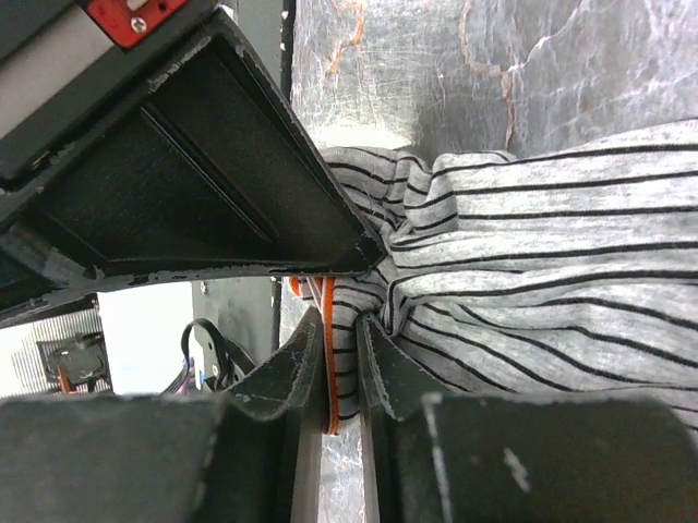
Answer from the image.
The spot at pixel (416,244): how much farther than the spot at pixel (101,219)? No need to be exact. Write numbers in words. one inch
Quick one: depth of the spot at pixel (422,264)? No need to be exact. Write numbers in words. five inches
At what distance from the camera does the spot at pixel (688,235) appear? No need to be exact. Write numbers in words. three inches
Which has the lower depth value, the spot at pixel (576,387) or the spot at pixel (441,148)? the spot at pixel (576,387)
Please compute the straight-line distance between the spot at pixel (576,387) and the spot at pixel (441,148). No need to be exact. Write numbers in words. three inches
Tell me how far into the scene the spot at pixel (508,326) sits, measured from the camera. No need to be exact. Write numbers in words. four inches
